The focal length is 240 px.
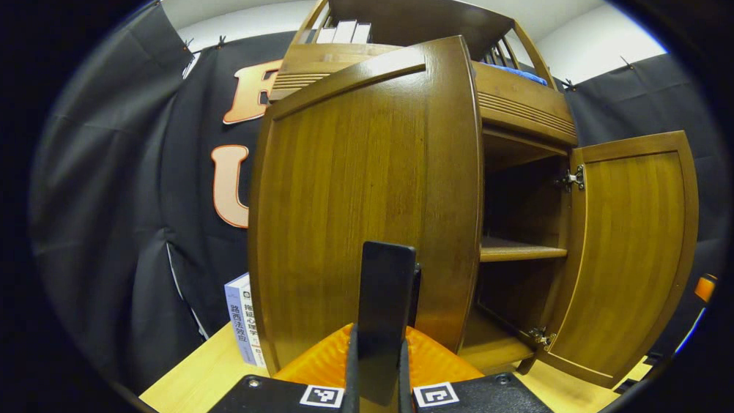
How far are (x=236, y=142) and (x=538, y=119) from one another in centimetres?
83.0

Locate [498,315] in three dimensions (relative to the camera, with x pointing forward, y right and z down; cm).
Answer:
(50.7, 36.0, 34.0)

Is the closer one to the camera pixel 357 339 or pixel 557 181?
pixel 357 339

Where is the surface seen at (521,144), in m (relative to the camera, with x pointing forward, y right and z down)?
(0.325, 0.263, -0.123)

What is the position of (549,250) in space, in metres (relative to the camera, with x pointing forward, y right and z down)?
(0.307, 0.311, 0.085)

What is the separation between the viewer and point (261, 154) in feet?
0.891

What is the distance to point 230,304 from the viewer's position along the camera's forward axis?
0.375 meters

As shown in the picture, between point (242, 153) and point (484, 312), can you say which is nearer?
point (484, 312)

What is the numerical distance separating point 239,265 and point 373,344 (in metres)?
0.770

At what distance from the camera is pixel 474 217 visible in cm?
12.3

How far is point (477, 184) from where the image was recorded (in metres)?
0.123

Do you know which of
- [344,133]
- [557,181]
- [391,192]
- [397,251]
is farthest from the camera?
[557,181]

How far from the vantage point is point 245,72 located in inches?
26.79

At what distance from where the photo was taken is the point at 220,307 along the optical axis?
74.2 cm

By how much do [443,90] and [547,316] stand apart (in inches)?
19.69

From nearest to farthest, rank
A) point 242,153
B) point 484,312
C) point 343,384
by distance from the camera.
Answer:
point 343,384
point 484,312
point 242,153

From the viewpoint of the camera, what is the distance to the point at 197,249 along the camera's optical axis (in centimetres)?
69.8

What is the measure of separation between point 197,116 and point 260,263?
830 millimetres

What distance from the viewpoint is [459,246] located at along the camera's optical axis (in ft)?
0.417

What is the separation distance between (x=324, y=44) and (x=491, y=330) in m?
0.792

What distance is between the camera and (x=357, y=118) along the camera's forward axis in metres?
0.177

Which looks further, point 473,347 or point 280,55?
point 280,55

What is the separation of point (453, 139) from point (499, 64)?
75.0cm
